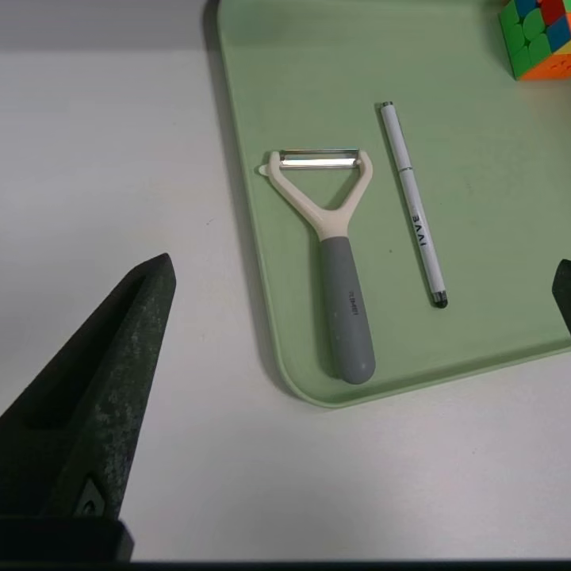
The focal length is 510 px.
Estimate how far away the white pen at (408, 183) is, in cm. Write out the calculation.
True span ≈ 14.0 cm
Edges: (386, 101), (442, 307)
Span in the image = √((442 - 386)² + (307 - 101)²) = 213 px
Depth = focal length · true span / span in the image = 510 · 14.0 / 213 = 33.5 cm
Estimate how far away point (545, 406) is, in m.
0.349
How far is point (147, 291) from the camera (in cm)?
10.6
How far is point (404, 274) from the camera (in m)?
0.328
